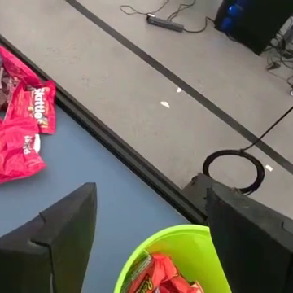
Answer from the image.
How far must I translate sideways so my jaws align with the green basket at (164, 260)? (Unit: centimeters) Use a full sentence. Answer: The horizontal offset in the image from the tool tip to the green basket at (164, 260) is 2.6 centimeters right.
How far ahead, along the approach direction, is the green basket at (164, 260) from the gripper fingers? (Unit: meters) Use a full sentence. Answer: Measured along the approach axis, the fingertips are short of the green basket at (164, 260) by 0.122 meters.
